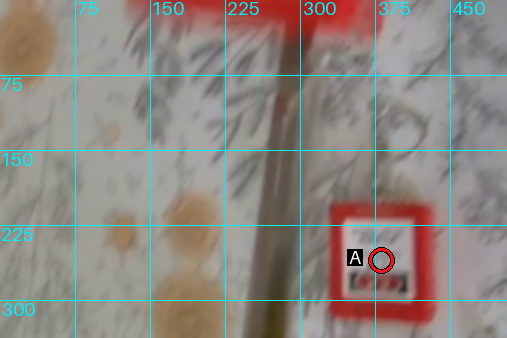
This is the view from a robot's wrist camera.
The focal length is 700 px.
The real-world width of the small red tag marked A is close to four centimetres.
